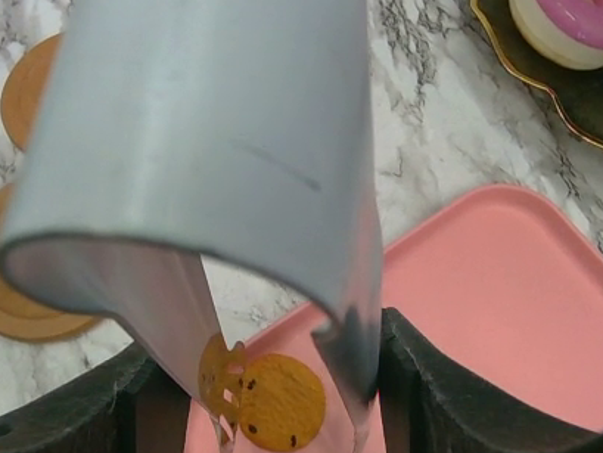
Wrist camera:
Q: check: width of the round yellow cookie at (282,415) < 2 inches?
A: yes
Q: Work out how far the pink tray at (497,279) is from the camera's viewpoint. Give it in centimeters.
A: 28.5 centimeters
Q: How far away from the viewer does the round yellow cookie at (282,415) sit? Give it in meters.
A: 0.258 meters
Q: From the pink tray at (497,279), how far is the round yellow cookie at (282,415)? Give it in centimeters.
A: 12.3 centimeters
